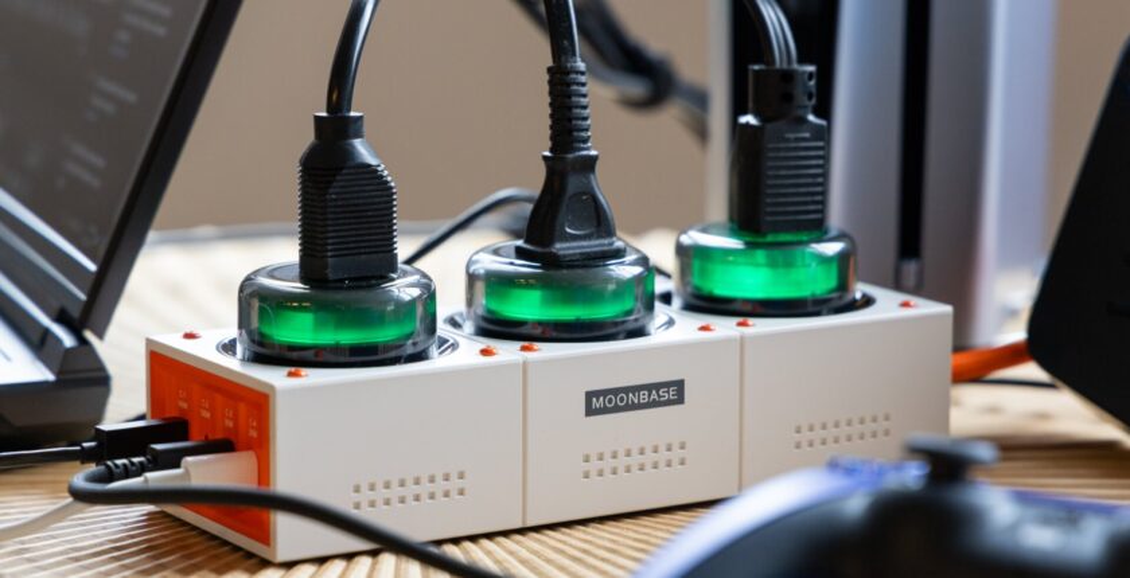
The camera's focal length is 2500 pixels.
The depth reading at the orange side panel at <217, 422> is 62.0 centimeters.
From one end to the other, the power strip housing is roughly 20.0 centimeters.
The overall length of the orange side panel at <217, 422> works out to 5.5 centimeters.
